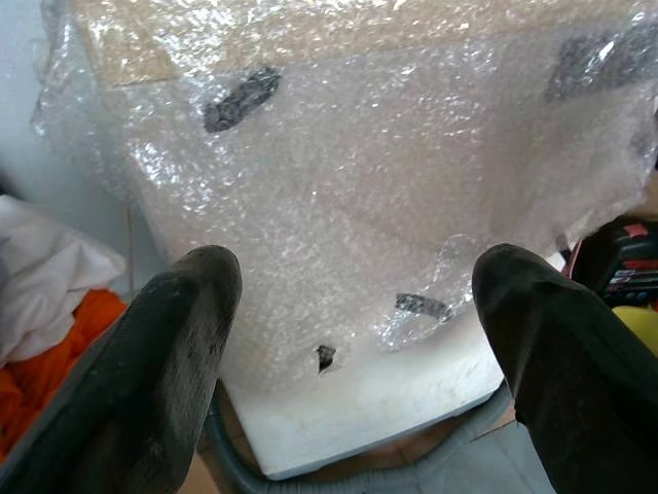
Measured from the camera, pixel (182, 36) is 9.8 in away.
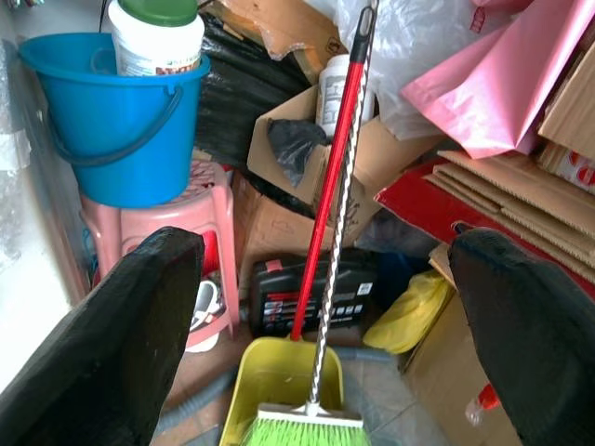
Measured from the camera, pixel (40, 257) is 16.6 in away.
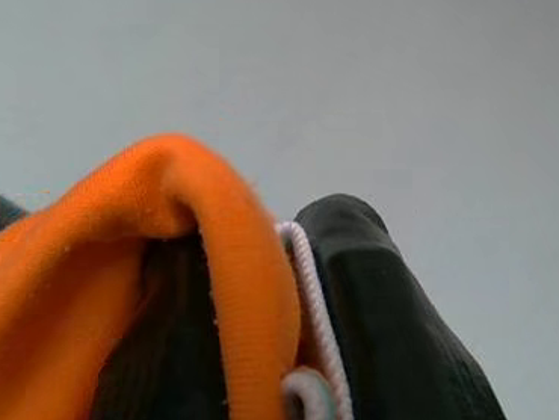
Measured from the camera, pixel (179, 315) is 2.5 in away.
